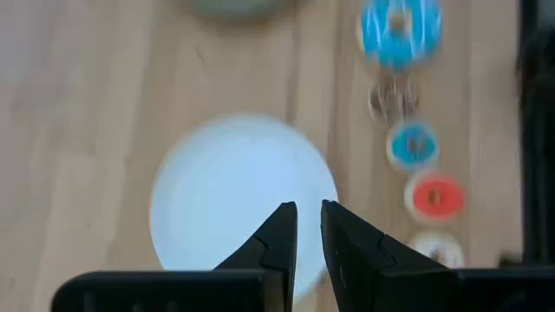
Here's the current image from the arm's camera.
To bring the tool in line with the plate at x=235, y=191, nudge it left.
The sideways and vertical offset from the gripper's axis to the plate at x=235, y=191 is 5.7 cm left and 7.7 cm down.
